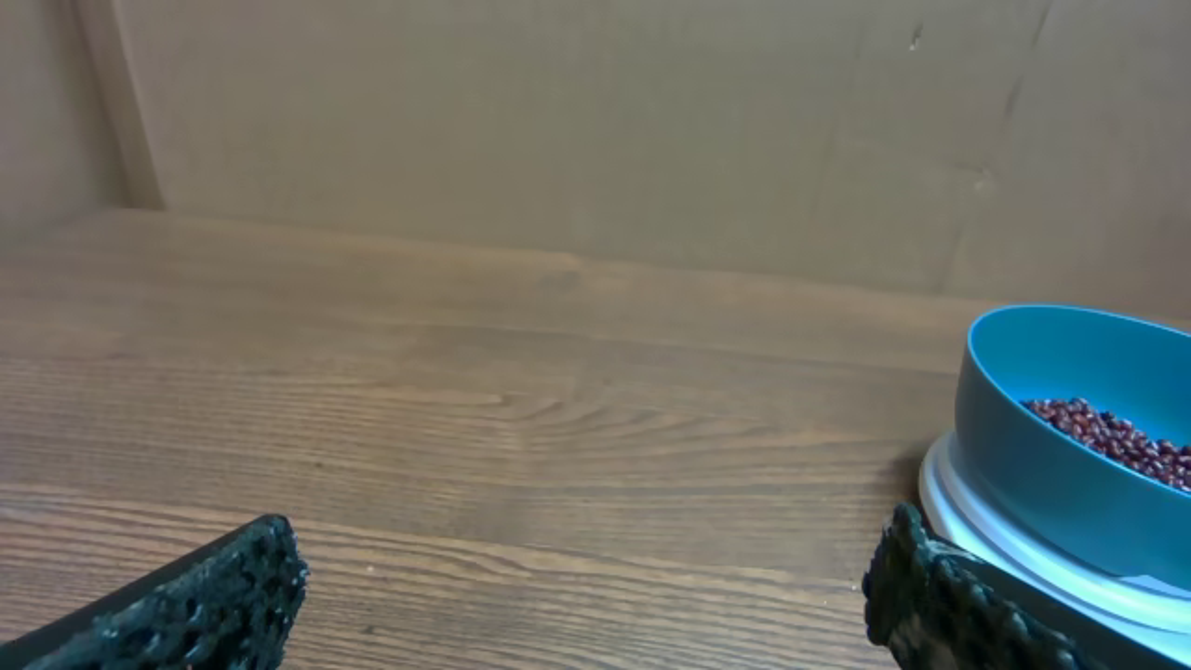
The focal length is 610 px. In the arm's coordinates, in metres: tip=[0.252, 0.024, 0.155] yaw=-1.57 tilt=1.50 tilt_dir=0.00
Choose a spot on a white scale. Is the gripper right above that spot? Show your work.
White scale: pixel (1139, 605)
Where the gripper would land: below the image
Gap right in the image ≈ 0.244 m
Gap up in the image ≈ 0.100 m
Image right, in the arm's axes = (cos(yaw), sin(yaw)) = (cos(-1.57), sin(-1.57)) = (0.001, -1.000)
Image up, in the arm's axes = (-sin(yaw), cos(yaw)) = (1.000, 0.001)
Move = gap right · image right + gap up · image up = 0.244 · (0.001, -1.000) + 0.100 · (1.000, 0.001) = (0.100, -0.244) m
Target = tip + move = (0.252, 0.024) + (0.100, -0.244) = (0.352, -0.220) m
Distance to move = √(0.100² + (-0.244)²) = 0.264 m
Lined up (within 0.02 m)? 0.264 ≥ 0.02, so no
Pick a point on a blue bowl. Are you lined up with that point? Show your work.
Blue bowl: pixel (1048, 352)
Where the gripper would land: below the image
Gap right in the image ≈ 0.272 m
Gap up in the image ≈ 0.235 m
Image right, in the arm's axes = (cos(yaw), sin(yaw)) = (cos(-1.57), sin(-1.57)) = (0.001, -1.000)
Image up, in the arm's axes = (-sin(yaw), cos(yaw)) = (1.000, 0.001)
Move = gap right · image right + gap up · image up = 0.272 · (0.001, -1.000) + 0.235 · (1.000, 0.001) = (0.235, -0.272) m
Target = tip + move = (0.252, 0.024) + (0.235, -0.272) = (0.487, -0.248) m
Distance to move = √(0.235² + (-0.272)²) = 0.359 m
Lined up (within 0.02 m)? 0.359 ≥ 0.02, so no
